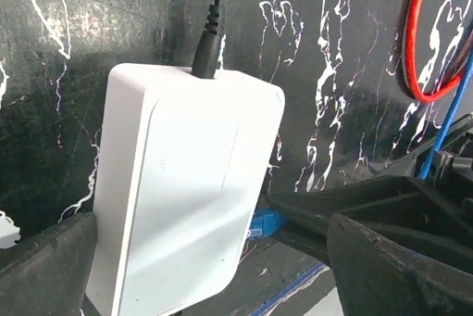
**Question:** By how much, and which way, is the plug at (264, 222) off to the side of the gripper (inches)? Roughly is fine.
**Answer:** 1 inch to the right

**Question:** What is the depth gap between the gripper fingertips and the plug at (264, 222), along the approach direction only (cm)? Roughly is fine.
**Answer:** 3 centimetres

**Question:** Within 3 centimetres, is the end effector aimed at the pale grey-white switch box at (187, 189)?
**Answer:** yes

